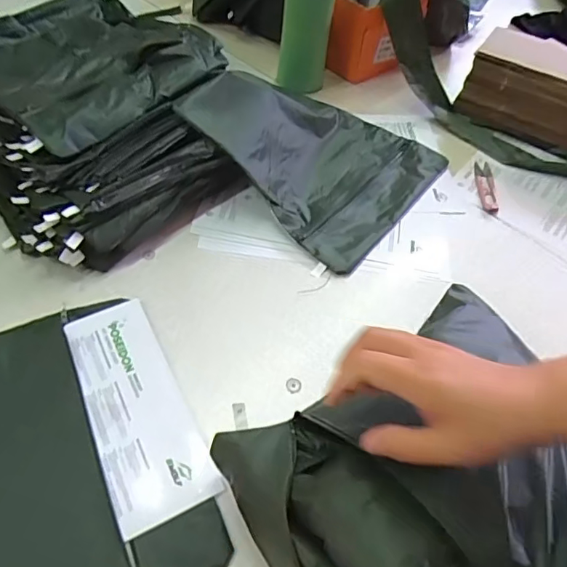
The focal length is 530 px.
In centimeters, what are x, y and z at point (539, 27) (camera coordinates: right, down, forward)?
(49.7, -49.7, 102.5)

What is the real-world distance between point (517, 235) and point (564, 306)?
10.9 centimetres

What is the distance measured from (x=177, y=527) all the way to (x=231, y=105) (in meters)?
0.450

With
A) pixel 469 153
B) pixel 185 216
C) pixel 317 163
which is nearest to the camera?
pixel 185 216

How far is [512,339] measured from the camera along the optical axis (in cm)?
45.2

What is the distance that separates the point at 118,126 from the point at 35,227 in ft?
0.531

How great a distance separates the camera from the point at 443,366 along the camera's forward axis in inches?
12.73

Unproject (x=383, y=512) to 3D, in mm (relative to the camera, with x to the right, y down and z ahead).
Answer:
(63, 145, 333)

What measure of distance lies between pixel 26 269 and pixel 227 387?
0.250 meters

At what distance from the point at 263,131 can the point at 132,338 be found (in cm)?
29.7

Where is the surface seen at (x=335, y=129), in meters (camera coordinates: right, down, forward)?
(0.073, -0.217, 0.739)

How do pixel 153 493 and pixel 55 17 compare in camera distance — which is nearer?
pixel 153 493

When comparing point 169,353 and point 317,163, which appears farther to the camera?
point 317,163

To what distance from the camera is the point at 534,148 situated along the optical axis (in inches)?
30.48

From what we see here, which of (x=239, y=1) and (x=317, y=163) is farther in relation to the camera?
(x=239, y=1)

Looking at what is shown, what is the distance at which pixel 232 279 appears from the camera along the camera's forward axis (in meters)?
0.565

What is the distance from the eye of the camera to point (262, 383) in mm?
490

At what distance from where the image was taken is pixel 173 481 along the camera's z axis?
42.4cm

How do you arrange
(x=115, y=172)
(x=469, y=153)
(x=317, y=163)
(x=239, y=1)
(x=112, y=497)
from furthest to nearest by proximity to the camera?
(x=239, y=1) → (x=469, y=153) → (x=317, y=163) → (x=115, y=172) → (x=112, y=497)

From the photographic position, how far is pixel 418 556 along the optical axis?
0.315 metres

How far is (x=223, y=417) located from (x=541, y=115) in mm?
626

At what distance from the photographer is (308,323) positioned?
1.772 ft

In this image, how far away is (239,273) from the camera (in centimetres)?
57.2
